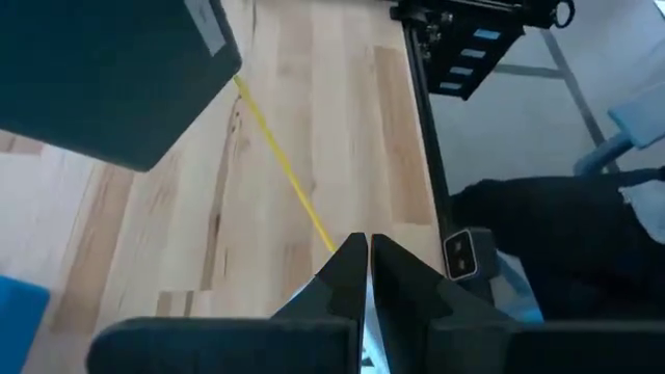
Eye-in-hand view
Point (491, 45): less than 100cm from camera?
yep
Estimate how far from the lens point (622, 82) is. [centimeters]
198.2cm
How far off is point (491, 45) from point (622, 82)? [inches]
79.2in
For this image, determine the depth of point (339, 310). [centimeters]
6.0cm
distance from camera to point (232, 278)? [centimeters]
31.4cm
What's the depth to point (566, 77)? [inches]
74.4in
